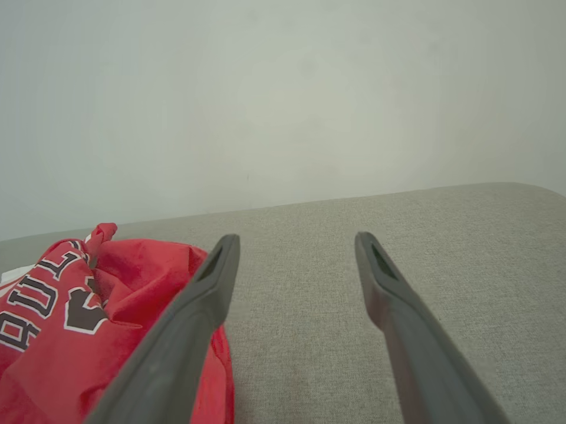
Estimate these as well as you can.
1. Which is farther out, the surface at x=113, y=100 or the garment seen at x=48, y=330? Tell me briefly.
The surface at x=113, y=100.
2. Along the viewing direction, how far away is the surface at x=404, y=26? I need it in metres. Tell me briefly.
Maybe 0.499m.
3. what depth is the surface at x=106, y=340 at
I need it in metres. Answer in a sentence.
I'd estimate 0.193m.
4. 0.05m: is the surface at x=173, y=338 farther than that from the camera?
Yes.
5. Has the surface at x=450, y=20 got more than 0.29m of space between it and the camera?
Yes.
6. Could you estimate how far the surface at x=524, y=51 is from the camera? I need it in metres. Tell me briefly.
About 0.480m from the camera.
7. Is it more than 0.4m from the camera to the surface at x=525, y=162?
Yes.
